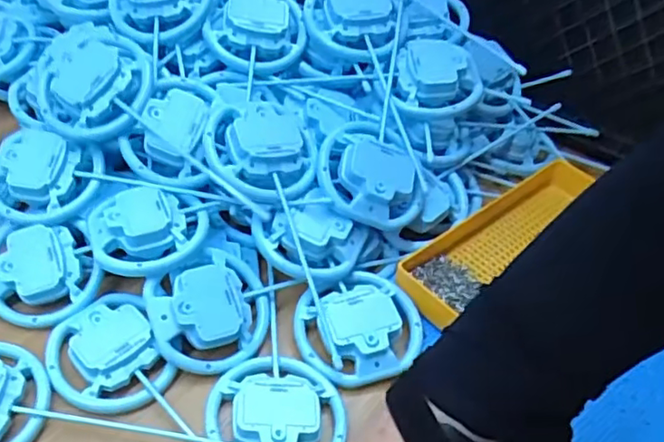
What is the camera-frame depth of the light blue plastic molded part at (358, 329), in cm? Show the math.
Edges: (292, 329), (423, 329)
Real size across the view ~ 10.7 cm
Size in the image = 423 - 292 = 131 px
Focal length ~ 600 px
Distance = focal length * real size / size in the image = 600 * 10.7 / 131 = 49.0 cm
